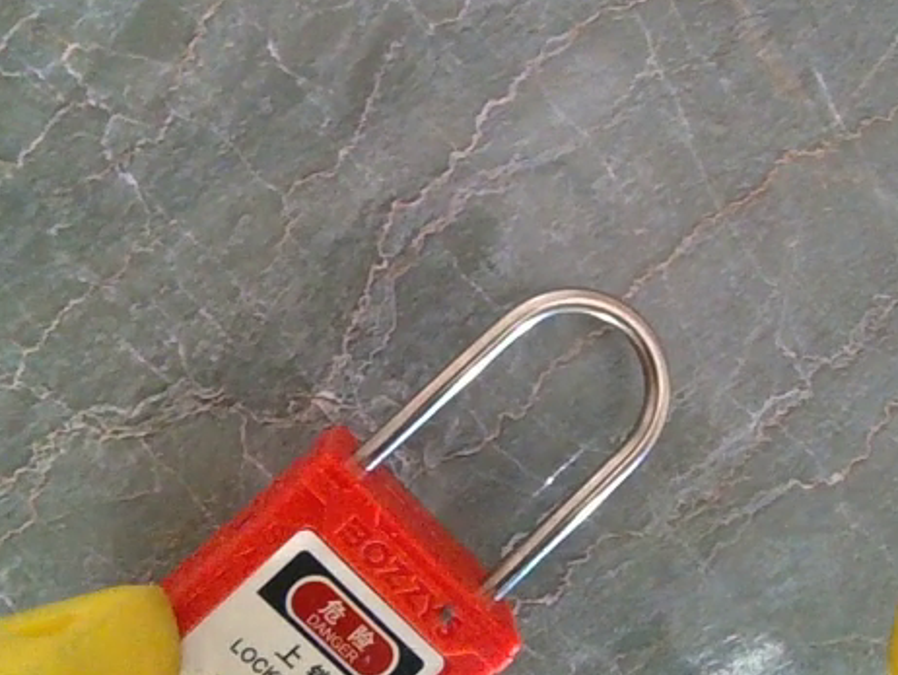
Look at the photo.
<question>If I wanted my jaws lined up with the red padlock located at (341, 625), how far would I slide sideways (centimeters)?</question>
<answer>left 2.5 cm</answer>
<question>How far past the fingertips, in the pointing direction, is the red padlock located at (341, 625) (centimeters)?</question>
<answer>0.5 cm</answer>
